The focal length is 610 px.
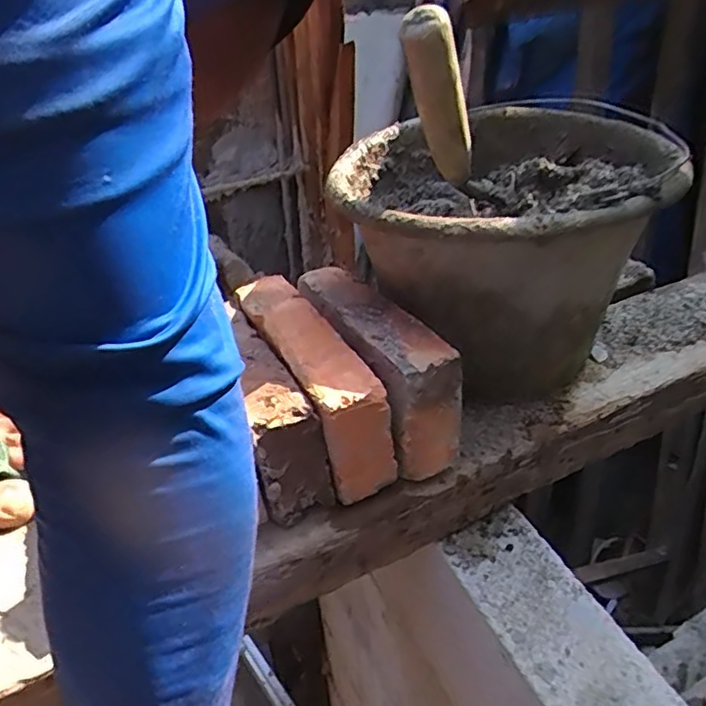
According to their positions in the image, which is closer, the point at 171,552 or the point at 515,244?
the point at 171,552

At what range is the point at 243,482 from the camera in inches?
8.91

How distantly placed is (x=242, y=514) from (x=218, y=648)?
53 millimetres

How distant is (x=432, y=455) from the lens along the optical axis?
1.289 ft

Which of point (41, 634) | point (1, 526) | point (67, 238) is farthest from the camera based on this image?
point (1, 526)

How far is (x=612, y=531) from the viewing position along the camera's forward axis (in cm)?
243.9

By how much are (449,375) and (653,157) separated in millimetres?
232

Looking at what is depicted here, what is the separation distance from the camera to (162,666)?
0.712 feet

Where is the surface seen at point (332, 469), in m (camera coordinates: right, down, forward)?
(-0.013, 0.072, 0.375)

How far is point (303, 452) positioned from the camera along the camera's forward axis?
0.367 m

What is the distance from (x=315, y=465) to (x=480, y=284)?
0.513 feet

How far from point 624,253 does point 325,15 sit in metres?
0.395

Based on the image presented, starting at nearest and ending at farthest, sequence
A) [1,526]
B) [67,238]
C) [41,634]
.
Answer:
[67,238] < [41,634] < [1,526]

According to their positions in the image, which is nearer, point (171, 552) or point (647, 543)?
point (171, 552)

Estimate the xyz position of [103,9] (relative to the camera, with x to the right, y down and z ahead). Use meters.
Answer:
(-0.061, -0.084, 0.148)

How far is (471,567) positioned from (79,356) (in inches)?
13.25

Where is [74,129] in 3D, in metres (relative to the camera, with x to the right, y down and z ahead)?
(-0.069, -0.055, 0.149)

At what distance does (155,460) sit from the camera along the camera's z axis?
0.206 m

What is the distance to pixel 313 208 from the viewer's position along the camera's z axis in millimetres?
743

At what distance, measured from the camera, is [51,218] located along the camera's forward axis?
0.154 m

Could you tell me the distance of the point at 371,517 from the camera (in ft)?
1.317

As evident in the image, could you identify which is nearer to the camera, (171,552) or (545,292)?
(171,552)

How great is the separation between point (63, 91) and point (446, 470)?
332mm
